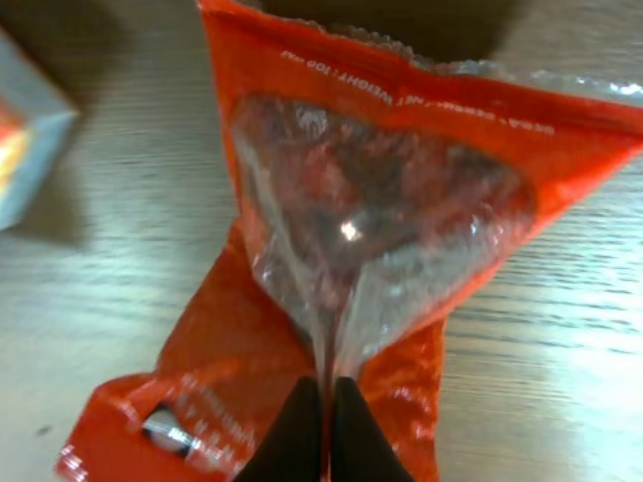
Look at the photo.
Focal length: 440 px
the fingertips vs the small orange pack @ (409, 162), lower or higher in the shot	lower
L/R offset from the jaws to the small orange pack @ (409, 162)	2.3 cm right
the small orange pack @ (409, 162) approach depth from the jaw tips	4.3 cm
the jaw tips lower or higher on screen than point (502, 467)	higher
